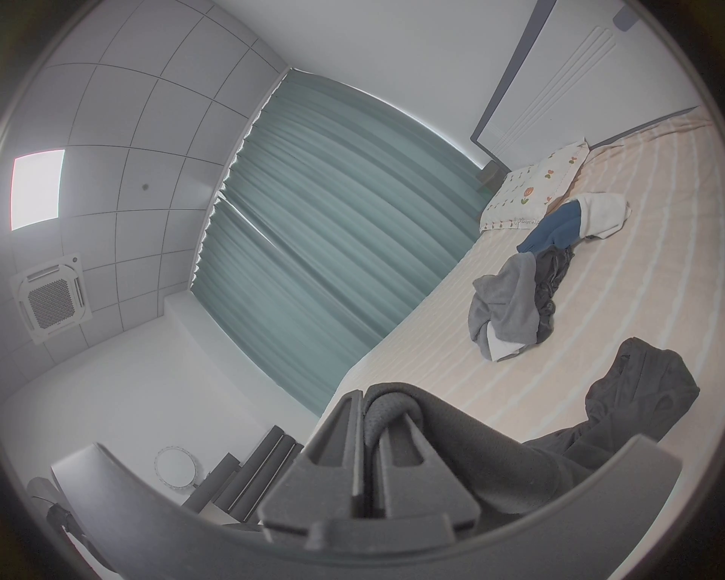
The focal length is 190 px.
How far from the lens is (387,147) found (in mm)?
1393

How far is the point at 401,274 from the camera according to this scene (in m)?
1.642

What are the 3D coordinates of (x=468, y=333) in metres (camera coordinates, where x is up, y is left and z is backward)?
(-0.134, -0.336, -0.564)

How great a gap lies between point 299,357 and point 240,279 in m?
1.185

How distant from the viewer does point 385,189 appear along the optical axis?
1.491 metres

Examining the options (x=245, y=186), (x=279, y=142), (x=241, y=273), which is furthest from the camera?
(x=241, y=273)

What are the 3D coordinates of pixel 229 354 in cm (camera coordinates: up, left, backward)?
(-87.9, 183.9, -230.8)

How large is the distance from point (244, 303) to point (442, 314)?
2.295 metres

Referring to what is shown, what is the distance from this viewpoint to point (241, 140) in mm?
1639

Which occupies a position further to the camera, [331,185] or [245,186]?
[245,186]

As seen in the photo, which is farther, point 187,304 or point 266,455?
point 187,304

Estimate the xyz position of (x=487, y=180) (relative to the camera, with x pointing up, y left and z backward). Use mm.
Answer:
(813, -927, -1175)

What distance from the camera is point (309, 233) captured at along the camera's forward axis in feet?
5.754

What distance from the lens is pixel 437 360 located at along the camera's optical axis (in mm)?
609

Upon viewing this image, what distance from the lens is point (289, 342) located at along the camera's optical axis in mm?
2171

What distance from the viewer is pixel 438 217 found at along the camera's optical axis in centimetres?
145.1

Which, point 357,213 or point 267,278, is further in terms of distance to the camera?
point 267,278

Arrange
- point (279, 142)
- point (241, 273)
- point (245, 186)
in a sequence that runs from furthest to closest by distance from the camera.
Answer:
point (241, 273) > point (245, 186) > point (279, 142)

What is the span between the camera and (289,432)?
2.068m

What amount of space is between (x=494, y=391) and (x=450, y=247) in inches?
53.80

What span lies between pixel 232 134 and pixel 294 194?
3.631 ft

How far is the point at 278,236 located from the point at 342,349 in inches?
52.60

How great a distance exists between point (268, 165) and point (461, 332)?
2197 mm
